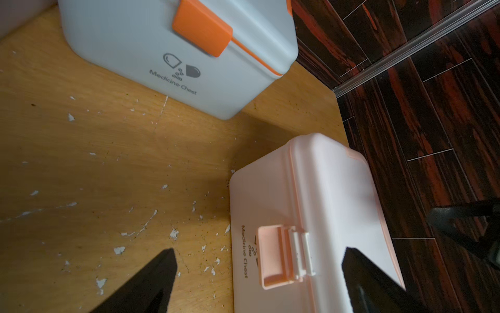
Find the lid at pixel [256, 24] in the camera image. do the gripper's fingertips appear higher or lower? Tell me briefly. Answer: In the camera image, the gripper's fingertips appear lower than the lid at pixel [256, 24].
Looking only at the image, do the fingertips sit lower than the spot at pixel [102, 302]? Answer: No.
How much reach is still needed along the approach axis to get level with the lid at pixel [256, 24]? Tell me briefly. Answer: 13.6 centimetres forward.
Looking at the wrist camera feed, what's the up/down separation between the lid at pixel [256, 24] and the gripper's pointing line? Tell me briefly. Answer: Move 11.9 centimetres up.
